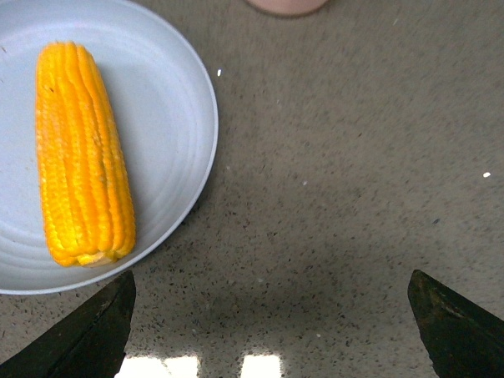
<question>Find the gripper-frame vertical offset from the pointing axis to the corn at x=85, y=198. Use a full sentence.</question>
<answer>For the arm to point straight at the corn at x=85, y=198, its up/down shift in the gripper's frame is 2.1 cm down.</answer>
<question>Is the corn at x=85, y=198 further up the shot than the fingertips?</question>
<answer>Yes.</answer>
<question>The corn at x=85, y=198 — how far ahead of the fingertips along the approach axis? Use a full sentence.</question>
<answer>Measured along the approach axis, the fingertips are short of the corn by 8.7 cm.</answer>
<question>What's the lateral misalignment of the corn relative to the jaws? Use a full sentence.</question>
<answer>Compared with the fingertips, the corn sits off to the side by 9.4 cm left.</answer>
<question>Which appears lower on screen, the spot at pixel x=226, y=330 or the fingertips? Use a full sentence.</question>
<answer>In the image, the spot at pixel x=226, y=330 appears lower than the fingertips.</answer>
